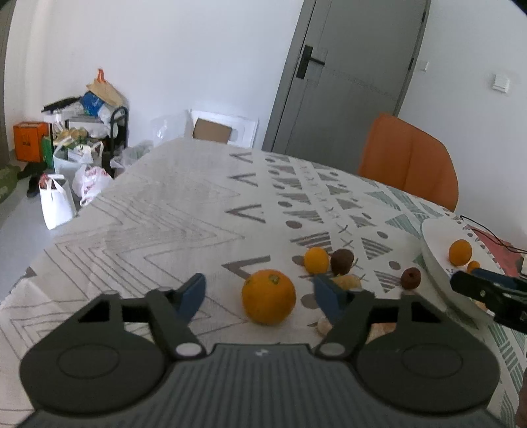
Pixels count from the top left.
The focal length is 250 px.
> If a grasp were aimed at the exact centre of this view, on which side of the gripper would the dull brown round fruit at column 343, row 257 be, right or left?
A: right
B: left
A
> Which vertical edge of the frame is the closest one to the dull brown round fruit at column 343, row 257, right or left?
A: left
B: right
B
